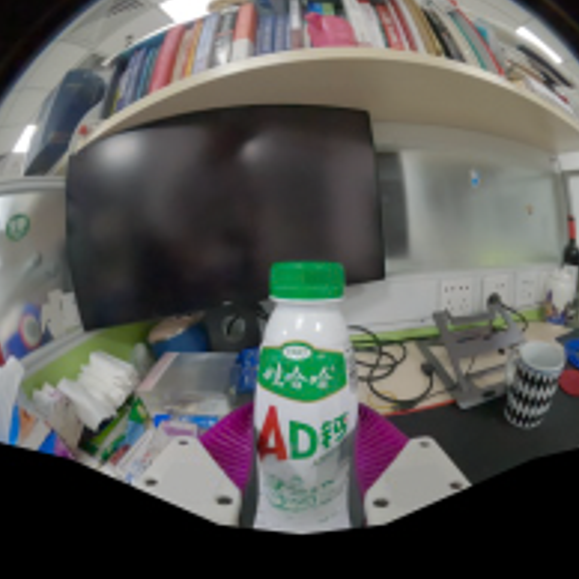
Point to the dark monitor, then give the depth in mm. <222, 213>, 373 millimeters
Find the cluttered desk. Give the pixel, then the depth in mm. <446, 419>, 272 millimeters
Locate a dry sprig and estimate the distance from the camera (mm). not in the image
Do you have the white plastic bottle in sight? yep
